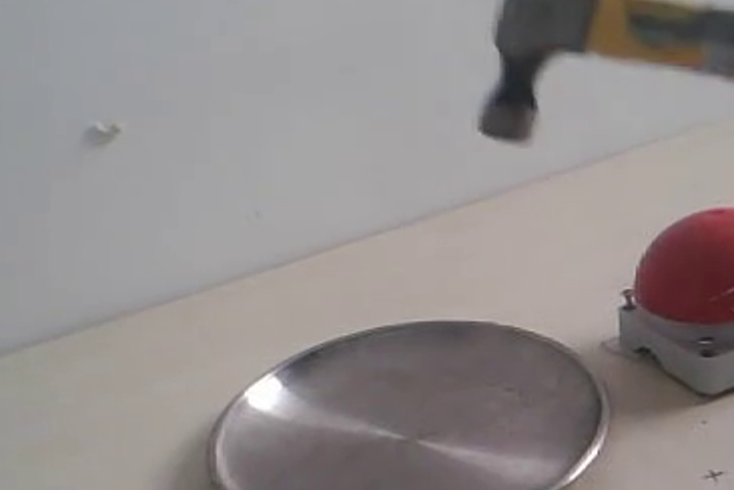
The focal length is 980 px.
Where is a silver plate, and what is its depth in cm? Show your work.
Position in the image: (416, 434)
Opposite edges: (214, 467), (605, 402)
Apparent size = sqrt((605 - 214)^2 + (467 - 402)^2) = 396 px
Physical size ≈ 19.8 cm
Depth = focal length * physical size / apparent size = 980 * 19.8 / 396 = 49.0 cm
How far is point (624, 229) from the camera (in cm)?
71.9
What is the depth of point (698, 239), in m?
0.52
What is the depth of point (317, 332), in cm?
64.4
